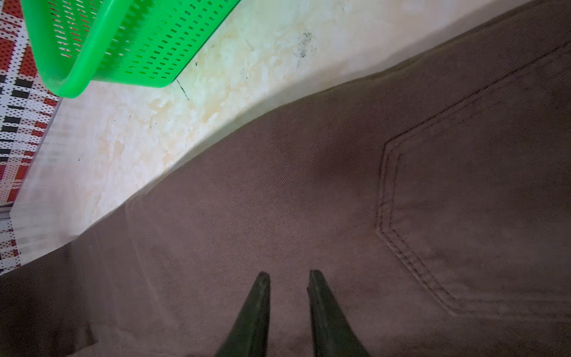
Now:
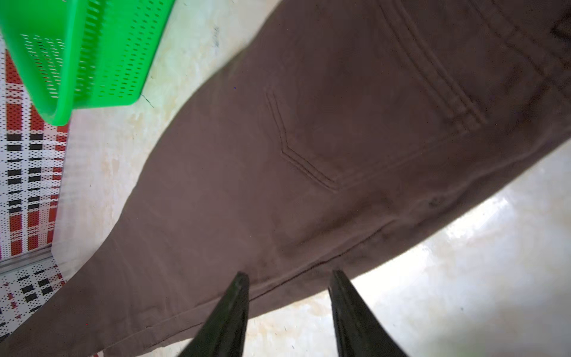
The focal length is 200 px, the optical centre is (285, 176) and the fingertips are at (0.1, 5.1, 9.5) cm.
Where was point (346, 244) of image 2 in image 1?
out of view
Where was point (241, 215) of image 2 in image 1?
[284, 279]
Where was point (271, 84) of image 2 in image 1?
[402, 145]
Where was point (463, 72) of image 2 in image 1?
out of view
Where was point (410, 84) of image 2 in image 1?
out of view
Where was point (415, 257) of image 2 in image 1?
out of view
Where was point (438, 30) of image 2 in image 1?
out of view
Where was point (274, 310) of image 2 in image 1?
out of view
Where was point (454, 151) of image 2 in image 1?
out of view
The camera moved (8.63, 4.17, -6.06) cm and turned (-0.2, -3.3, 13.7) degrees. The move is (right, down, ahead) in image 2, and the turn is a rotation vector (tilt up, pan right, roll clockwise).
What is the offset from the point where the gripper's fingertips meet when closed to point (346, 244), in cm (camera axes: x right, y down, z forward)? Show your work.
Match in image 1: out of view, so can't triangulate
Depth ≈ 19.2 cm
Right of the camera ≈ 5.8 cm
Down from the camera ≈ 6.1 cm
Offset = (right, down, depth) − fingertips = (5.8, 6.1, 19.2) − (0.1, 5.1, 9.5) = (5.7, 1.0, 9.7) cm
Would the fingertips close on that exact spot? no
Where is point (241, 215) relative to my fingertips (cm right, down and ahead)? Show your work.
Match in image 1: (284, 279)
Lens distortion: small
Without the rotation = (284, 279) rotated by (0.2, 3.3, -13.7) degrees = (320, 275)
Shift in x = 320 − 241 = 79 px
Pixels from centre = 320 − 285 = 35 px
Depth = (focal length × move right − pixels from centre × move ahead) ÷ shift = (200 × 8.63 − 35 × (-6.06)) ÷ 79 = (1726 − (-212.1)) ÷ 79 = 1938.1 ÷ 79 = 24.5 cm
Right of the camera ≈ -5.5 cm
Down from the camera ≈ 4.5 cm
Offset = (right, down, depth) − fingertips = (-5.5, 4.5, 24.5) − (0.1, 5.1, 9.5) = (-5.6, -0.6, 15.0) cm
Would the fingertips close on that exact spot? no
